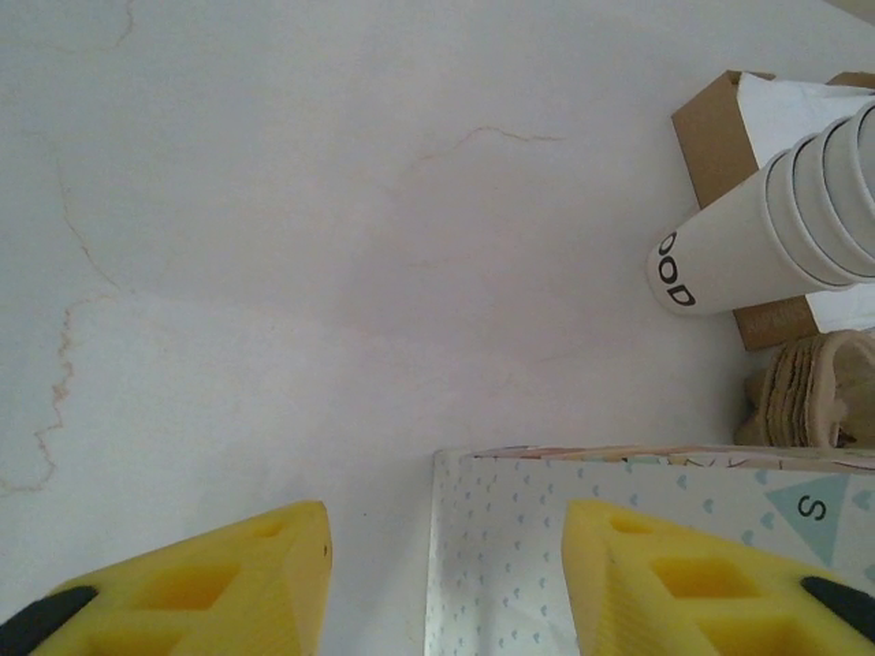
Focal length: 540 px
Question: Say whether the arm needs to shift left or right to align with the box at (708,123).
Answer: Right

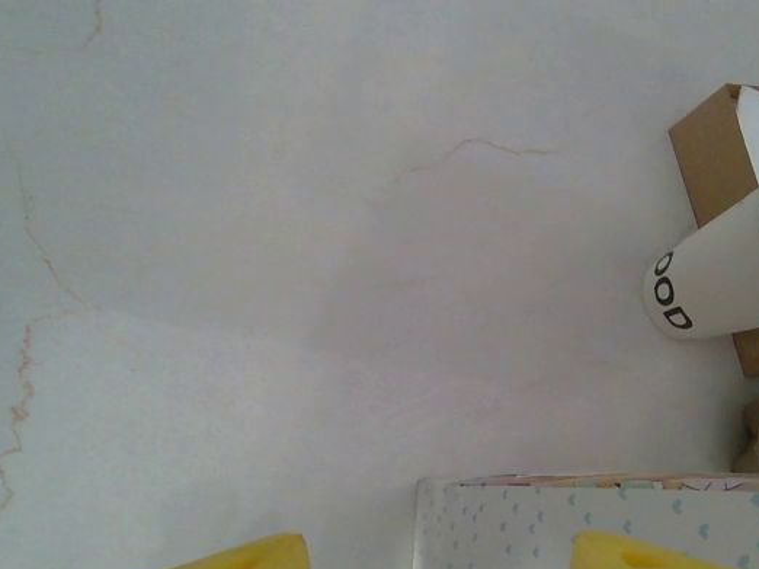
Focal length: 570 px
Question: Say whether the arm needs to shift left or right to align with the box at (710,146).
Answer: Right

